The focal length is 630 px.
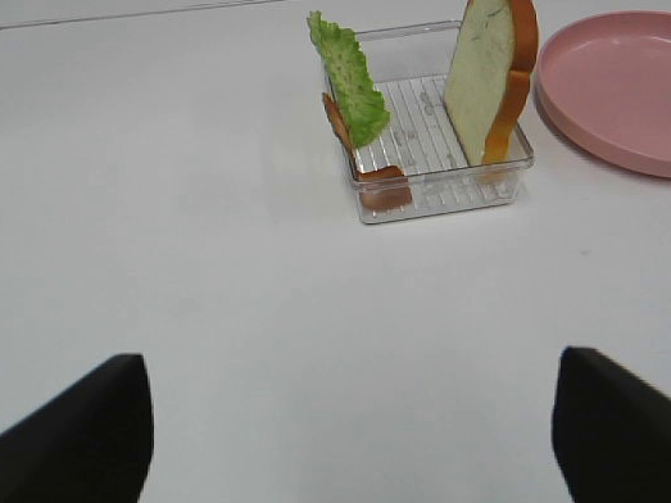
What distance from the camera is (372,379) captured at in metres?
0.398

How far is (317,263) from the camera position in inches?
18.01

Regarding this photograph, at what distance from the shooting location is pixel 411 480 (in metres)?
0.358

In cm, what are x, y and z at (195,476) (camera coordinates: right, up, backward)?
(-7.8, -12.6, -36.5)

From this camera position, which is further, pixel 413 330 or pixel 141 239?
pixel 141 239

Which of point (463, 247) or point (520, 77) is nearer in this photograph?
point (520, 77)

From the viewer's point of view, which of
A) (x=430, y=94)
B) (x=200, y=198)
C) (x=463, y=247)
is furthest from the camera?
(x=430, y=94)

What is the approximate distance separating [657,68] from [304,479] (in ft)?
1.581

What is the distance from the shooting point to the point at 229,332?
0.424 m

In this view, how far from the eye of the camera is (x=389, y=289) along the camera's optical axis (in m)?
0.441

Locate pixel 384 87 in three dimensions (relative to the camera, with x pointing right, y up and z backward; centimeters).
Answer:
(4.5, 15.3, -58.5)

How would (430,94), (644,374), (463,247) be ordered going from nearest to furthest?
(644,374)
(463,247)
(430,94)

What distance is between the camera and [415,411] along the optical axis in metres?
0.383

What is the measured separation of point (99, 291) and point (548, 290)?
31.1 centimetres

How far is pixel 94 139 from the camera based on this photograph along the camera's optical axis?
55.6 cm

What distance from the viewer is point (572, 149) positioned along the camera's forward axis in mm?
523

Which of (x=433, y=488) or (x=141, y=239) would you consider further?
(x=141, y=239)

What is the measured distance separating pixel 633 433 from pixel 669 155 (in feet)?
1.579

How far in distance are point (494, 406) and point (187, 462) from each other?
182 mm

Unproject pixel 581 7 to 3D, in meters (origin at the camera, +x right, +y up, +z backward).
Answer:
(0.260, 0.258, -0.659)

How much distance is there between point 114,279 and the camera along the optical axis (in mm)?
457

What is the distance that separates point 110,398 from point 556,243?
41.0cm

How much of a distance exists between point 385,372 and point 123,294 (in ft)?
0.626
